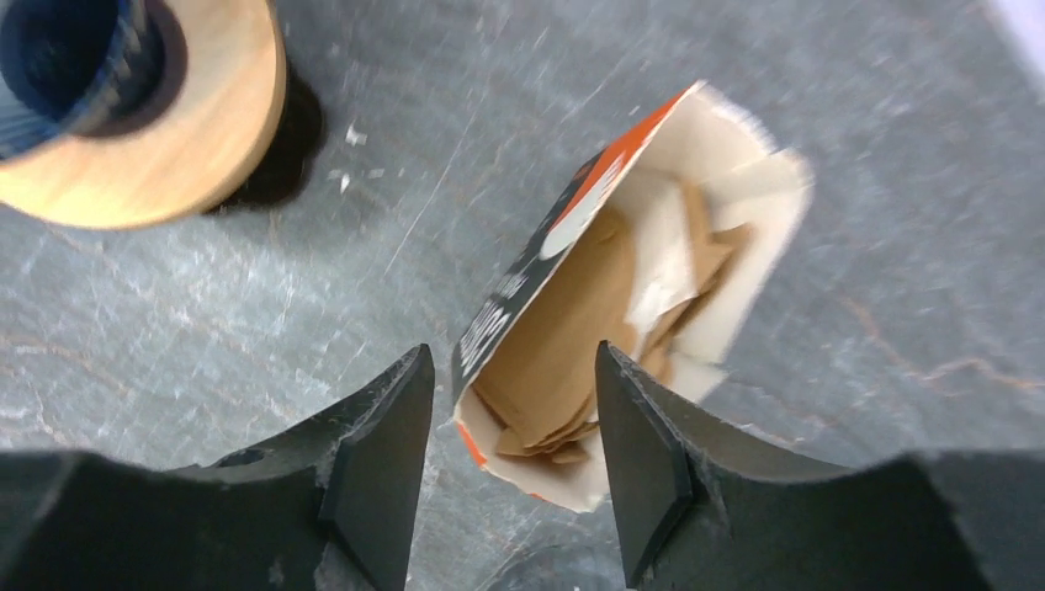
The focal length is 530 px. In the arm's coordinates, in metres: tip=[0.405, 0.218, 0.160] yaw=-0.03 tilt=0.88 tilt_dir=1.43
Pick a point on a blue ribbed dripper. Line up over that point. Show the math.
Blue ribbed dripper: pixel (81, 46)
Where the gripper would land: (502, 345)
Offset right in the image ≈ -0.150 m
Offset up in the image ≈ 0.109 m
Image right, in the arm's axes = (cos(yaw), sin(yaw)) = (cos(-0.03), sin(-0.03)) = (1.000, -0.030)
Image up, in the arm's axes = (-sin(yaw), cos(yaw)) = (0.030, 1.000)
Move = offset right · image right + offset up · image up = -0.150 · (1.000, -0.030) + 0.109 · (0.030, 1.000) = (-0.147, 0.114) m
New position = tip + move = (0.405, 0.218) + (-0.147, 0.114) = (0.258, 0.332) m
Distance to move = √((-0.147)² + 0.114²) = 0.186 m
Already lined up (within 0.02 m)? 0.186 ≥ 0.02, so no
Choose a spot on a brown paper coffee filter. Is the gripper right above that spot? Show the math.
Brown paper coffee filter: pixel (535, 382)
Where the gripper would land: (502, 345)
Offset right in the image ≈ 0.015 m
Offset up in the image ≈ -0.017 m
Image right, in the arm's axes = (cos(yaw), sin(yaw)) = (cos(-0.03), sin(-0.03)) = (1.000, -0.030)
Image up, in the arm's axes = (-sin(yaw), cos(yaw)) = (0.030, 1.000)
Move = offset right · image right + offset up · image up = 0.015 · (1.000, -0.030) + (-0.017) · (0.030, 1.000) = (0.014, -0.017) m
New position = tip + move = (0.405, 0.218) + (0.014, -0.017) = (0.419, 0.201) m
Distance to move = √(0.014² + (-0.017)²) = 0.022 m
Lined up (within 0.02 m)? 0.022 ≥ 0.02, so no
